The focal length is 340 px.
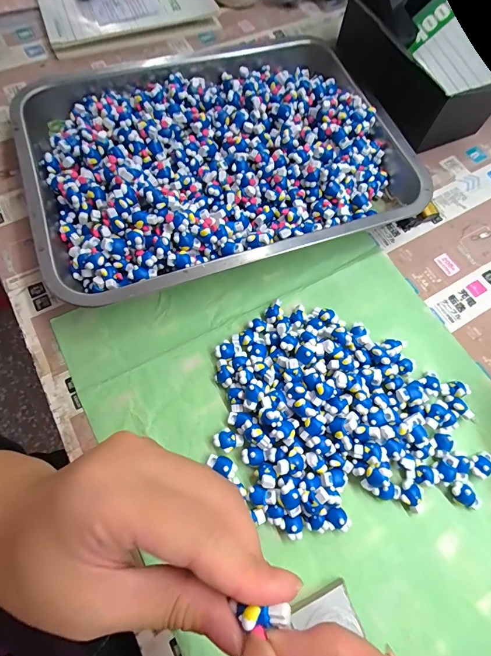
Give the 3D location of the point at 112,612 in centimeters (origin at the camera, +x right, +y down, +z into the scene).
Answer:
(-4.7, 10.1, 12.0)

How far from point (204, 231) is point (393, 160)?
0.727ft

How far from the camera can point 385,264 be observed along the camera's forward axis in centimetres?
32.5

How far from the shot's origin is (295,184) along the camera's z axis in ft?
1.03

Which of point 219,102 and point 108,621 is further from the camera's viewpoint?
point 219,102

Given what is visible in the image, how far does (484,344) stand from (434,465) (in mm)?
123

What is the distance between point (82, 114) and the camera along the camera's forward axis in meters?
0.34

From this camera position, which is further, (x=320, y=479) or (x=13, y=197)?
(x=13, y=197)

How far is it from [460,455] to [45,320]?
348mm

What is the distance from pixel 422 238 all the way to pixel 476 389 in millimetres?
155

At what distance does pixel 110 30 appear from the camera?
0.38m

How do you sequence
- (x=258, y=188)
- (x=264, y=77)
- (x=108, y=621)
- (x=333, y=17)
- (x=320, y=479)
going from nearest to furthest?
(x=108, y=621) → (x=320, y=479) → (x=258, y=188) → (x=264, y=77) → (x=333, y=17)

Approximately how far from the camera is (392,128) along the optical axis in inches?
13.45

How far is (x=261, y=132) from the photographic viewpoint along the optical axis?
1.067 feet

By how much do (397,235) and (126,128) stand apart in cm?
27.4

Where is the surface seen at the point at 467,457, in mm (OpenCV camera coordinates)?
(166, 97, 254)

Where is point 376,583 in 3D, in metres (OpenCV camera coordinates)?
(0.088, 0.172, 0.229)

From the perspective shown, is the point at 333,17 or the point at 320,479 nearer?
the point at 320,479

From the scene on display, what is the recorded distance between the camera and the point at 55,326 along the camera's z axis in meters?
0.29

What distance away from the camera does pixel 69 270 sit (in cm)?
27.6

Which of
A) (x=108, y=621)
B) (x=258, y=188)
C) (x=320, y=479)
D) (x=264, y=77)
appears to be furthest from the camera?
(x=264, y=77)

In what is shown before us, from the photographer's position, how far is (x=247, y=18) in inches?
16.84

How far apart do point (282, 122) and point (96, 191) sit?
191mm
